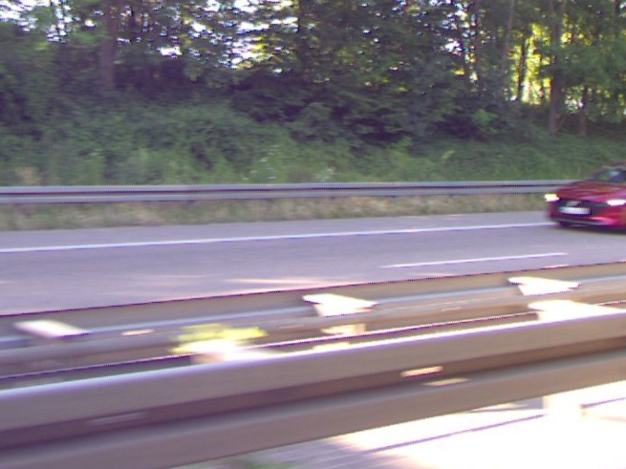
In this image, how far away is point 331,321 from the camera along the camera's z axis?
19.8 ft

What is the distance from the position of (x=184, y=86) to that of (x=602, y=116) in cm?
2011

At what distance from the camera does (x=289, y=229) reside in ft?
57.0

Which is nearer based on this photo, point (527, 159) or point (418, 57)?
point (418, 57)

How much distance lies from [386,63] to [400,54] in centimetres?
108

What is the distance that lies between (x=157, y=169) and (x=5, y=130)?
363 cm

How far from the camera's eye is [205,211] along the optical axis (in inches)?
772

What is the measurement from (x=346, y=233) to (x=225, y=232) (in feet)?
7.15

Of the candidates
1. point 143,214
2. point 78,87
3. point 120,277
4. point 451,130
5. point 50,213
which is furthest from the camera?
point 451,130

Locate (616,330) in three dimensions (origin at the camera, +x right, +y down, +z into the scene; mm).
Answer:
(1305, 389, 4608)

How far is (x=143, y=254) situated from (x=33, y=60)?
9791mm

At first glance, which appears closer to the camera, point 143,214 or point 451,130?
point 143,214

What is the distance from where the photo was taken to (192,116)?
23.9 meters

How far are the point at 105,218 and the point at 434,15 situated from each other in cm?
1548

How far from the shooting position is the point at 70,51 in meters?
24.9

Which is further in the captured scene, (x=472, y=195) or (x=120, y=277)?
(x=472, y=195)

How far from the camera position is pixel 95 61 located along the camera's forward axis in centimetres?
2652

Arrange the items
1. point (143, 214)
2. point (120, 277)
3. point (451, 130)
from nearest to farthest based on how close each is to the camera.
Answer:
point (120, 277) → point (143, 214) → point (451, 130)

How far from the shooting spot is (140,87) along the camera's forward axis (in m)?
25.5

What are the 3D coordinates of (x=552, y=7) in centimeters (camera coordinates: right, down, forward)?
(822, -772, 3474)

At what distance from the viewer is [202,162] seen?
77.6 feet

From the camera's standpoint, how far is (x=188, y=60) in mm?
23771

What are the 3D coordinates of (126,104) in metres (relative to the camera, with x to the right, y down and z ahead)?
(-4.81, -3.20, 23.96)
